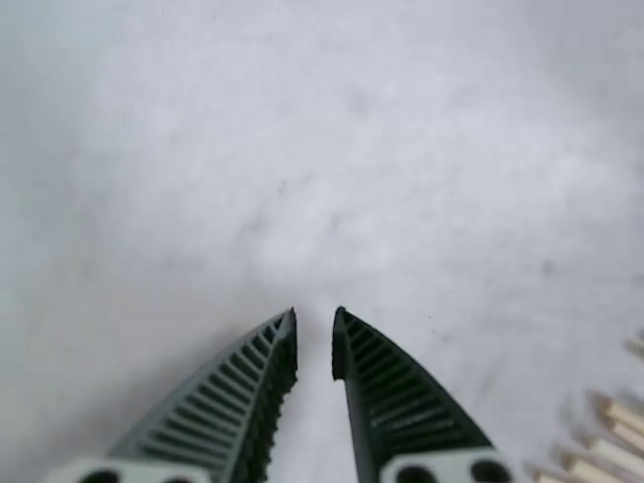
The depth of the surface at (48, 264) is 5.2 inches.
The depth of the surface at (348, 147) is 6.1 inches.
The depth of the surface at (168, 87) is 6.0 inches.
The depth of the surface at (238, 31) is 6.4 inches.
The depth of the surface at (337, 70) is 6.4 inches.
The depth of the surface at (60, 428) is 4.8 inches.
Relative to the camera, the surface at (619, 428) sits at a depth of 5.4 inches.
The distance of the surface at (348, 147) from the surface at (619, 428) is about 4.8 inches.
